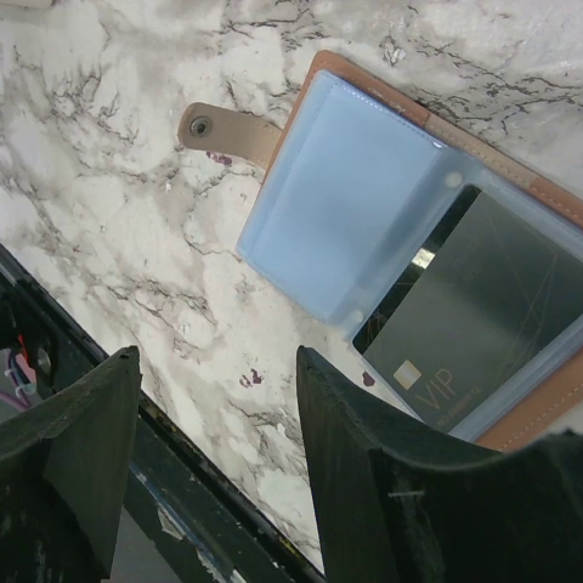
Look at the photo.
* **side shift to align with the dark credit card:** 0.09 m to the right
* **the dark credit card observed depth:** 0.16 m
